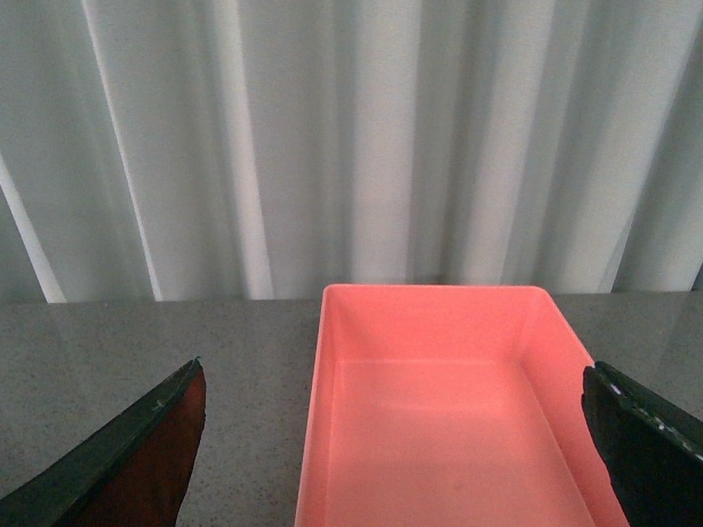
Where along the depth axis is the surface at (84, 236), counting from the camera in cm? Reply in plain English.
Roughly 63.1 centimetres.
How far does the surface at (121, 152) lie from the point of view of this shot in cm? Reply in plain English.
Its depth is about 55.1 centimetres.
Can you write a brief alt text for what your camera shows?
Empty pink bin on a grey speckled surface
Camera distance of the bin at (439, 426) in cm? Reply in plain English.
It's roughly 45.3 centimetres from the lens.
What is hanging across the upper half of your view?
It is a pale grey-white curtain hanging in vertical folds.
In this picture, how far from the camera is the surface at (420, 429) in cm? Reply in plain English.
Maybe 45.0 centimetres.
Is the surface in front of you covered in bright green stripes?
No, the surface is grey and speckled, with no green stripes.
